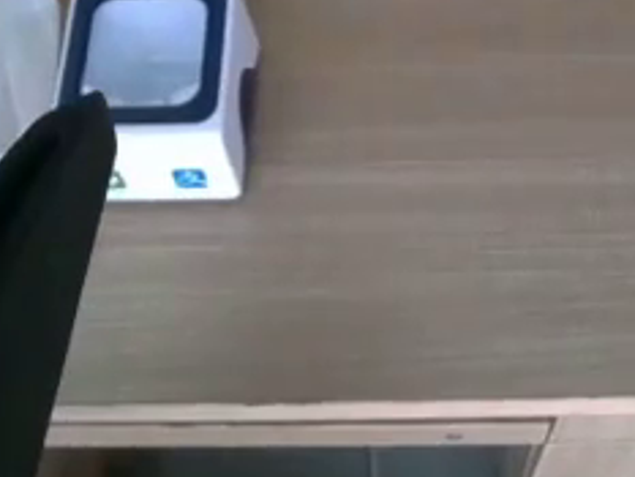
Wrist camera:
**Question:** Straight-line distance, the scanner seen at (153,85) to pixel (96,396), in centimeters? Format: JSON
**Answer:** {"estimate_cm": 15.8}

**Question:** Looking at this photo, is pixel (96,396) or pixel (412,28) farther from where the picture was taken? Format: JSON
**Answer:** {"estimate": "pixel (412,28)"}

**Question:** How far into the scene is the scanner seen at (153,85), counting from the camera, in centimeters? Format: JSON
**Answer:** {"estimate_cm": 46.4}

